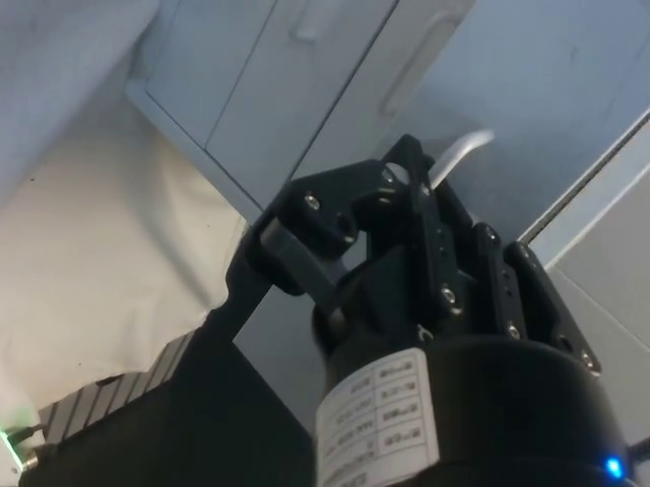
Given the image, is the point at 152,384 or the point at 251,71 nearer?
the point at 251,71

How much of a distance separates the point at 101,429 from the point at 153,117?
28.91 inches

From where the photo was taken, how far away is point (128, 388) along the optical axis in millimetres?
1058

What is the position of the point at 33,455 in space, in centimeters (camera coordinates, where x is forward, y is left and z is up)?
(76.9, 36.3, -24.8)

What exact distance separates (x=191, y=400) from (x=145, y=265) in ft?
1.54

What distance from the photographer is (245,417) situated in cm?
113.7

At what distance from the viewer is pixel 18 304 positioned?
63.5 centimetres

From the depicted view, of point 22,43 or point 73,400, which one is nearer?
point 22,43

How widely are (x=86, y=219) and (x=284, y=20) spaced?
0.31 metres

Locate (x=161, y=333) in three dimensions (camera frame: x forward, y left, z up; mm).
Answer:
(954, 254, -121)

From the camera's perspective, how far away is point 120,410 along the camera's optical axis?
1.10 m

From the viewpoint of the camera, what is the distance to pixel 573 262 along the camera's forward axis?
4.047ft

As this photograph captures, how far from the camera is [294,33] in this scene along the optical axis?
0.42m

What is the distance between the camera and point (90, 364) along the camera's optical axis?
2.839 feet

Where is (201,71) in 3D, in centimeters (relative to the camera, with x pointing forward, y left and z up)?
(47.3, 9.6, 14.0)

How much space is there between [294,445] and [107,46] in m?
0.82

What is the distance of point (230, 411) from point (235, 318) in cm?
17.2

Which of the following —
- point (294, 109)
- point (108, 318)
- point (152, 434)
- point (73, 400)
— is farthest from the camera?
point (152, 434)

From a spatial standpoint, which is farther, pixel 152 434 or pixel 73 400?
pixel 152 434

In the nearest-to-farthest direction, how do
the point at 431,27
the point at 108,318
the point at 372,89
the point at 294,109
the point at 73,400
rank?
the point at 431,27, the point at 372,89, the point at 294,109, the point at 108,318, the point at 73,400

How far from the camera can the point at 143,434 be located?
1098 millimetres

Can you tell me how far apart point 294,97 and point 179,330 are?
65.8 cm

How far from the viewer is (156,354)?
0.98m
